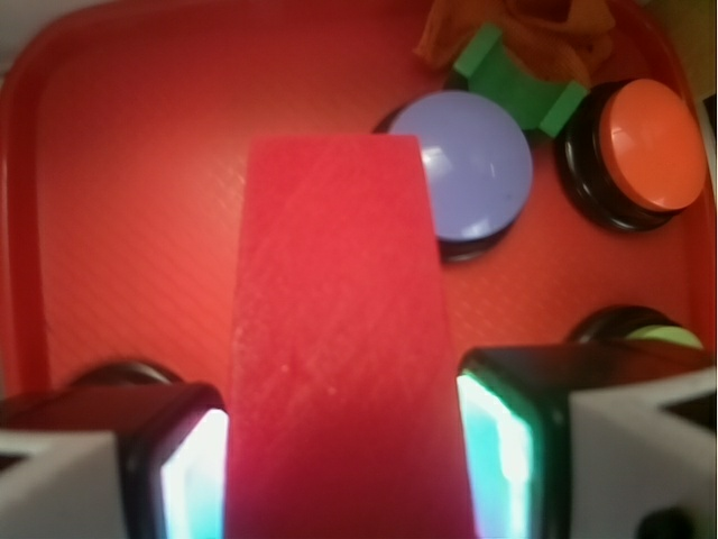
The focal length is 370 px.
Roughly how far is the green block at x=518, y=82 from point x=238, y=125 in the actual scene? about 15.0 cm
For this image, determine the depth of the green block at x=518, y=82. about 18.7 cm
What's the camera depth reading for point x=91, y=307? about 18.9 cm
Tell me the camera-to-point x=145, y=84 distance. about 19.5 cm
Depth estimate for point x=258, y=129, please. about 19.7 cm
